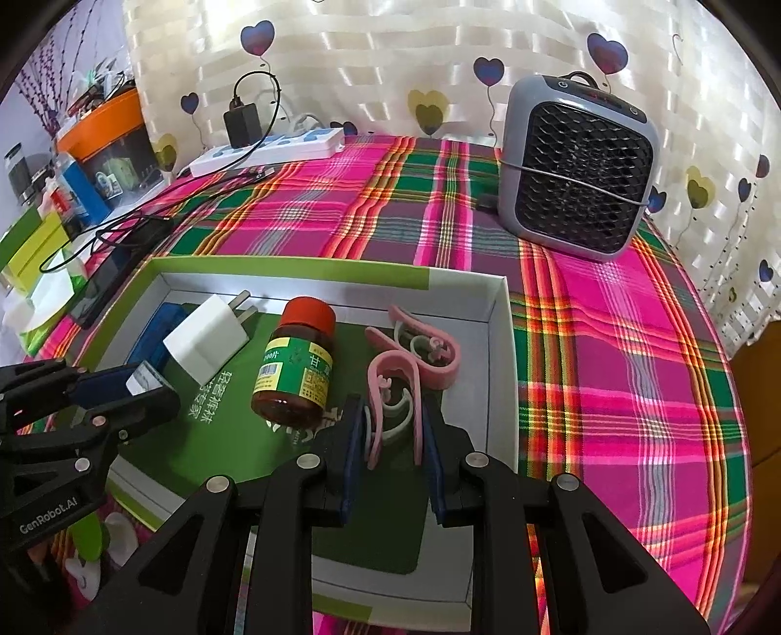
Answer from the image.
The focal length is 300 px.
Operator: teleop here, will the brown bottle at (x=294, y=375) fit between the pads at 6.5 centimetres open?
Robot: Yes.
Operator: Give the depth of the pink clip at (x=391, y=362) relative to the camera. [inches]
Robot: Approximately 5.0 inches.
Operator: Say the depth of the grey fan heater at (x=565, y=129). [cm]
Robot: Approximately 13.3 centimetres.
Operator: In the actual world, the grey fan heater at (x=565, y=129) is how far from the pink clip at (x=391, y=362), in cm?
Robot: Approximately 17.7 centimetres.
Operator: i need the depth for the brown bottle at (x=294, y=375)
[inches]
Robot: Approximately 4.4 inches.
